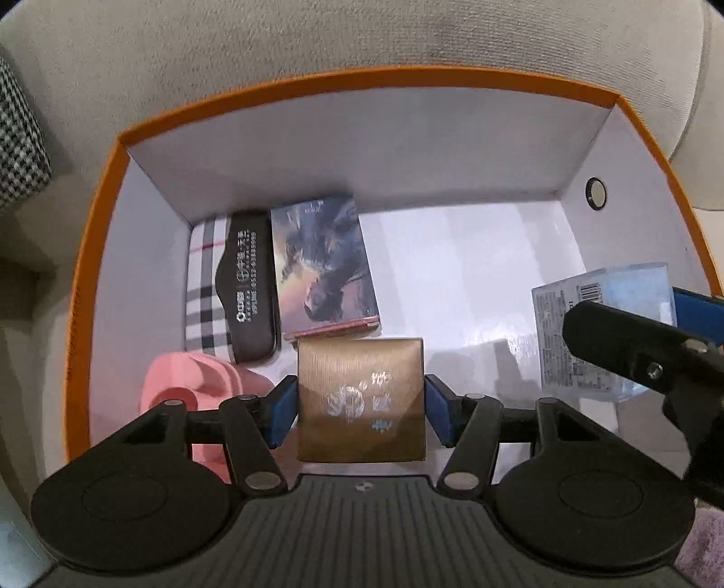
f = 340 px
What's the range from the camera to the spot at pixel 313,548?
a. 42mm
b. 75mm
a
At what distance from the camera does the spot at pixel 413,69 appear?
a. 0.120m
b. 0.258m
a
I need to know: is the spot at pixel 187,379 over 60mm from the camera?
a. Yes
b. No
a
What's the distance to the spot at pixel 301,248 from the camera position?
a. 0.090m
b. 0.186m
b
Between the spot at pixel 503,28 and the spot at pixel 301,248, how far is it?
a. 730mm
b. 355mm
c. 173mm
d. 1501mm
c
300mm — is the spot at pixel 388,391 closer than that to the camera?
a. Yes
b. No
a
